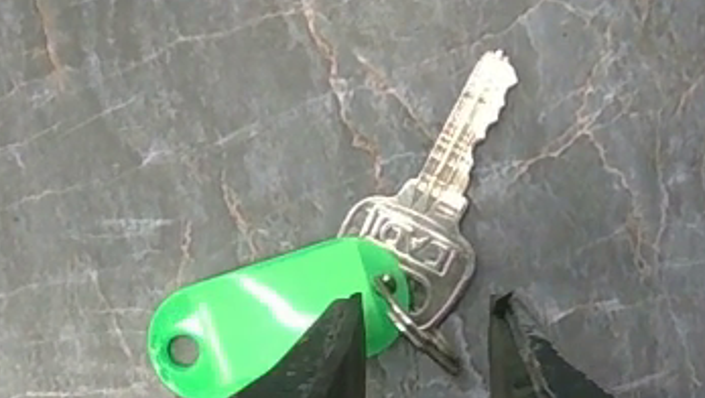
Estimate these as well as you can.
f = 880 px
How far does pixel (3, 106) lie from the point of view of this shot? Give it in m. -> 0.169
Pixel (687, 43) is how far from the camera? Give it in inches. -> 6.1
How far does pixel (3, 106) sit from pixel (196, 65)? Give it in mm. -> 37
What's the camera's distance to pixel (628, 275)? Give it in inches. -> 6.1
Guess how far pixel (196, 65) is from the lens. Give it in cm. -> 16.6
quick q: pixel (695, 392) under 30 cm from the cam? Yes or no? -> yes
